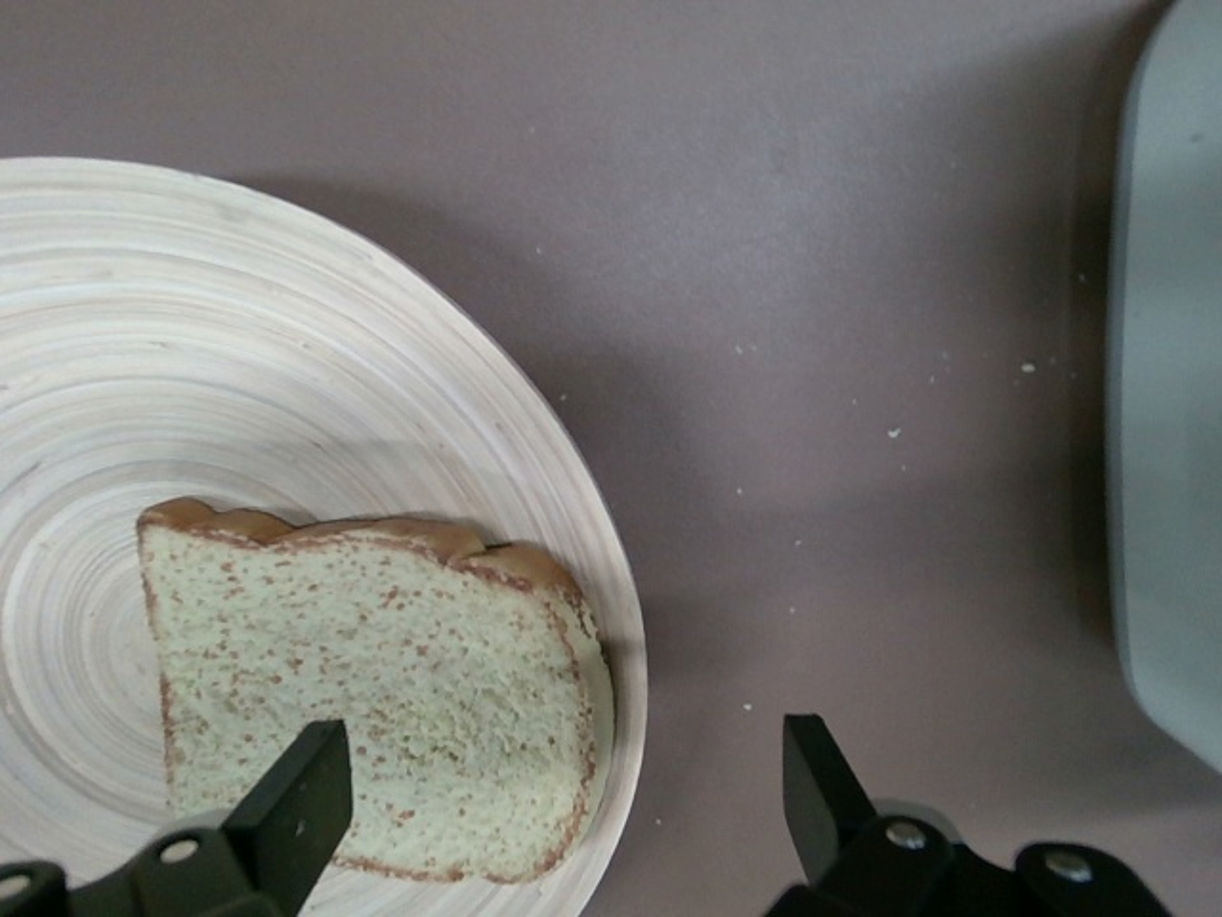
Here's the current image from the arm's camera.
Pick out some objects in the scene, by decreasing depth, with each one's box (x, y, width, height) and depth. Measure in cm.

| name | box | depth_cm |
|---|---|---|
| white round plate | [0, 159, 647, 758] | 21.3 |
| bread slice | [137, 499, 476, 384] | 21.0 |
| light gray tray | [1109, 0, 113, 770] | 20.1 |

